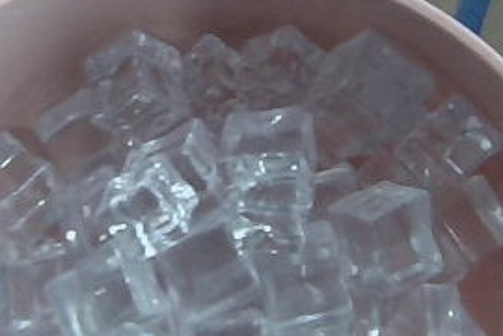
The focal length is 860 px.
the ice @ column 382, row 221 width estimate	0.023 metres
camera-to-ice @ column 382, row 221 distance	0.234 metres
